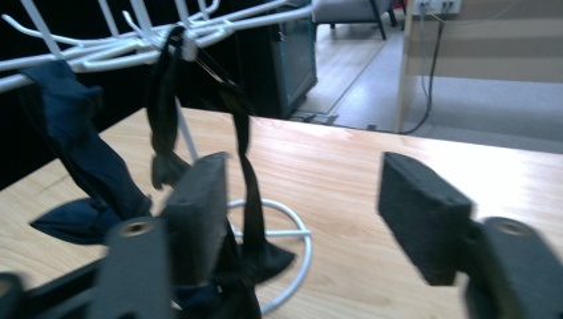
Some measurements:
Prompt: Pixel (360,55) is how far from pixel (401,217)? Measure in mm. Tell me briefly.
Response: Just about 2865 millimetres.

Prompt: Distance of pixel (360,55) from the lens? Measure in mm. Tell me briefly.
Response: Looks like 2678 millimetres.

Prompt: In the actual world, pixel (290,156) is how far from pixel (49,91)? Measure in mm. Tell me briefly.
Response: The distance is about 315 millimetres.

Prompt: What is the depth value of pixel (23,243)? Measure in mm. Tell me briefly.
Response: It's roughly 336 millimetres from the lens.

